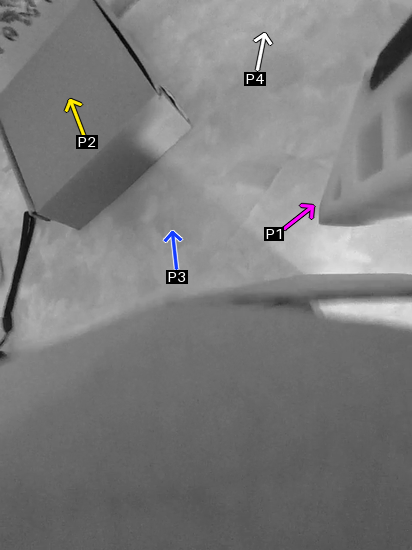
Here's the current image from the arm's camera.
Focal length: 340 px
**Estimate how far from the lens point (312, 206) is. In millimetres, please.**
239 mm

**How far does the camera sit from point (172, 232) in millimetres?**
286 mm

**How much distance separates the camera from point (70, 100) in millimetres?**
289 mm

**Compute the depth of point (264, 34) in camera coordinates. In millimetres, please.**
275 mm

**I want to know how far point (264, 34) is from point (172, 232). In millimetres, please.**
180 mm

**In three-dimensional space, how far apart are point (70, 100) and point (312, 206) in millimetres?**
224 mm

